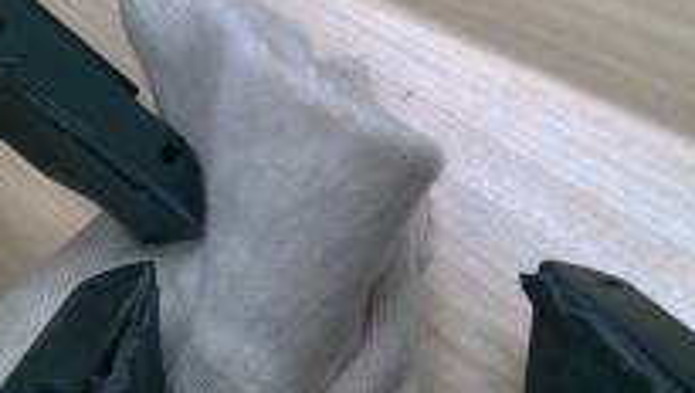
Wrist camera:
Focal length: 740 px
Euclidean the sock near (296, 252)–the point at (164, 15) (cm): 3.1
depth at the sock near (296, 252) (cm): 7.2
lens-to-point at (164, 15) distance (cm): 8.1
